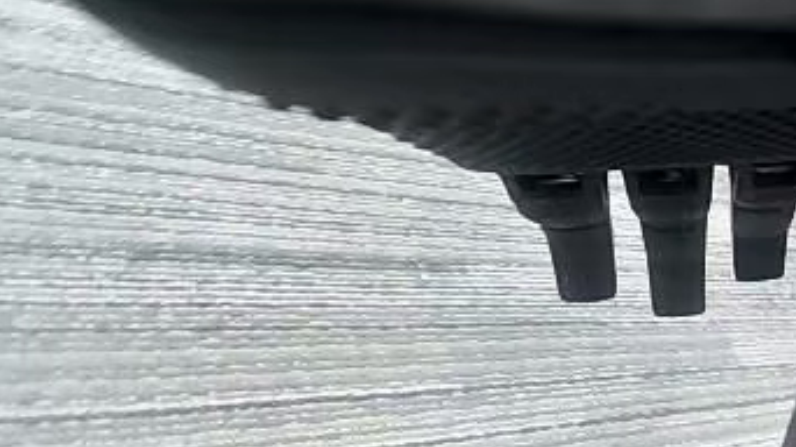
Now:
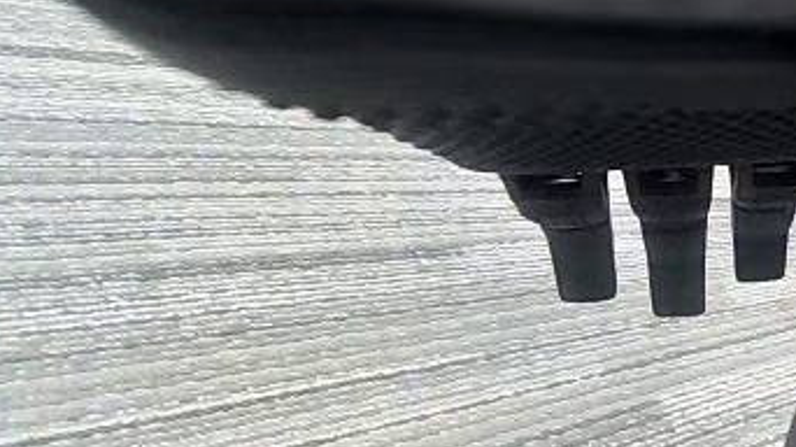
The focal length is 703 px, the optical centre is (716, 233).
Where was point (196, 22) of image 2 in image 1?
on the gripper
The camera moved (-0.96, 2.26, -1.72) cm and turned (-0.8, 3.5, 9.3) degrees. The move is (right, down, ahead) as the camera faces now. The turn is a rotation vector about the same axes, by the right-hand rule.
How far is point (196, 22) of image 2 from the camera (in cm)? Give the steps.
Match in image 1: it moves with the camera, so can't triangulate
Depth ≈ 5.7 cm
